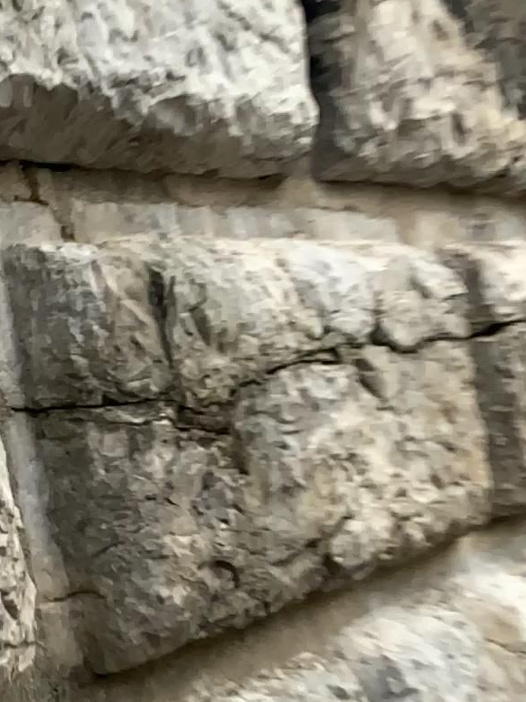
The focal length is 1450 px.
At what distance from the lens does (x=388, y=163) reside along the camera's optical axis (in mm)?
1713

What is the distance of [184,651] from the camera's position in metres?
1.32

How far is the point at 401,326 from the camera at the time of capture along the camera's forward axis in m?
1.61

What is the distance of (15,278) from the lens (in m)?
1.18

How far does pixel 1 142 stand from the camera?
3.88 ft

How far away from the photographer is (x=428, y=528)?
1.65 meters

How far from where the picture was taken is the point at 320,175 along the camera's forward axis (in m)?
1.66

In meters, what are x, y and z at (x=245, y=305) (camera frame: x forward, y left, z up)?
(1.33, 0.02, 0.04)

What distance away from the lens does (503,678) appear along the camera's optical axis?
1672mm

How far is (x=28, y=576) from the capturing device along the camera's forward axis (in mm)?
1117
